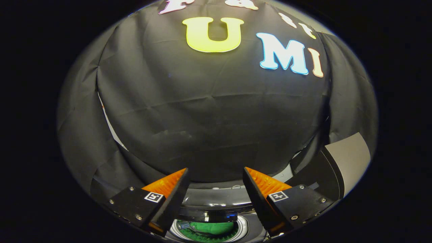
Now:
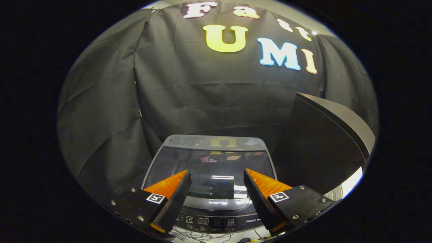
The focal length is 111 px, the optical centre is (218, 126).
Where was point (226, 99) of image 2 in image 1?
[216, 117]
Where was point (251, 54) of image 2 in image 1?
[249, 54]
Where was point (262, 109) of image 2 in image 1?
[261, 125]
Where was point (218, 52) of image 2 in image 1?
[203, 53]
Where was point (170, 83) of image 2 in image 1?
[143, 103]
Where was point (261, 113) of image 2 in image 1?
[259, 130]
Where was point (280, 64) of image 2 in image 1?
[285, 67]
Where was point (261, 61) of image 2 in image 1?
[261, 64]
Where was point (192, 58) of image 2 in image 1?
[167, 65]
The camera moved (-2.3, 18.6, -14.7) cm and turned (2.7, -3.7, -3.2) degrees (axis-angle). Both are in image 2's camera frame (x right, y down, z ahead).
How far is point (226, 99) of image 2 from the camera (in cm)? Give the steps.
Same point in image 1: (216, 117)
Lens distortion: too large to triangulate
Estimated depth ≈ 73.7 cm
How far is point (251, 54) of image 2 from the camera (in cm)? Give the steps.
Same point in image 1: (249, 54)
Lens distortion: too large to triangulate
Estimated depth ≈ 59.5 cm
